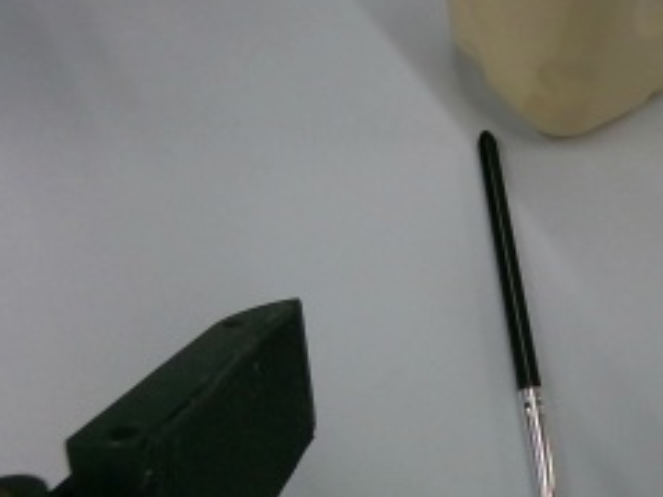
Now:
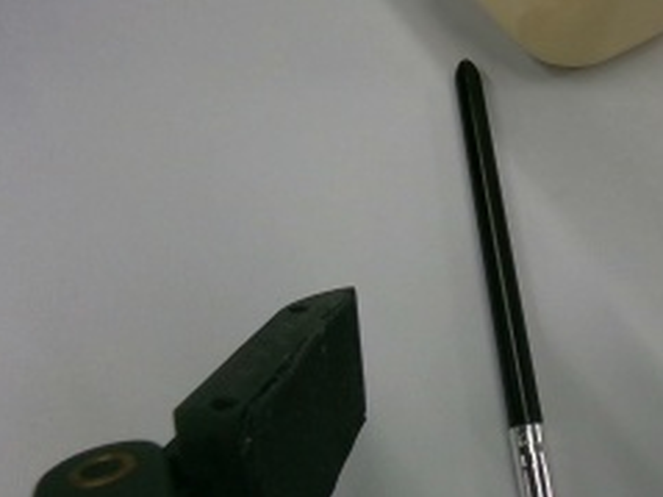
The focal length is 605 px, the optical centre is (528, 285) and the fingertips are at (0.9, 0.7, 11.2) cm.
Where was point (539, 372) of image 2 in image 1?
[539, 353]
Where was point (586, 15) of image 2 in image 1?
[574, 102]
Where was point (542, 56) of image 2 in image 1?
[543, 129]
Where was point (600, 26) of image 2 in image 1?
[585, 109]
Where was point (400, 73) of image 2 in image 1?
[437, 141]
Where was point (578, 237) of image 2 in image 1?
[570, 261]
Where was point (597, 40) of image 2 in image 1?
[583, 118]
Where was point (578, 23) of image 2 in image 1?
[568, 102]
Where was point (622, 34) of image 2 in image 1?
[601, 113]
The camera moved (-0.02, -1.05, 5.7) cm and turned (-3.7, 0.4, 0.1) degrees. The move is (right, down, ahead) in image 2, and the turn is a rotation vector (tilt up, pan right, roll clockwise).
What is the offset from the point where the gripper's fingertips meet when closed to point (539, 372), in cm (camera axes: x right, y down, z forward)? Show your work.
Match in image 1: (539, 353)
Lens distortion: small
Without the rotation = (539, 353) rotated by (3.7, -0.4, -0.1) degrees = (535, 314)
Parallax in y = 314 - 372 = -58 px
Pixels from centre = 314 - 285 = 29 px
Depth = (focal length * move down - pixels from centre * move ahead) / parallax = (605 * (-1.05) - 29 * 5.7) / (-58) = (-635.25 - 165.3) / (-58) = -800.55 / (-58) = 13.8 cm
Right of the camera = (x - centre x) * depth / focal length = (539 - 528) * 13.8 / 605 = 0.3 cm
Down from the camera = (y - centre y) * depth / focal length = (372 - 285) * 13.8 / 605 = 2.0 cm
Offset = (right, down, depth) - fingertips = (0.3, 2.0, 13.8) - (0.9, 0.7, 11.2) = (-0.6, 1.3, 2.6) cm
Would closing now pinch that exact spot? no
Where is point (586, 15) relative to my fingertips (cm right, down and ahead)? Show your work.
Match in image 1: (574, 102)
Lens distortion: small
Without the rotation = (574, 102) rotated by (3.7, -0.4, -0.1) degrees = (570, 58)
Parallax in y = 58 - 15 = 43 px
Pixels from centre = 58 - 285 = -227 px
Depth = (focal length * move down - pixels from centre * move ahead) / parallax = (605 * (-1.05) - (-227) * 5.7) / 43 = (-635.25 - (-1293.9)) / 43 = 658.65 / 43 = 15.3 cm
Right of the camera = (x - centre x) * depth / focal length = (586 - 528) * 15.3 / 605 = 1.5 cm
Down from the camera = (y - centre y) * depth / focal length = (15 - 285) * 15.3 / 605 = -6.8 cm
Offset = (right, down, depth) - fingertips = (1.5, -6.8, 15.3) - (0.9, 0.7, 11.2) = (0.6, -7.5, 4.1) cm
Would closing now pinch that exact spot? no
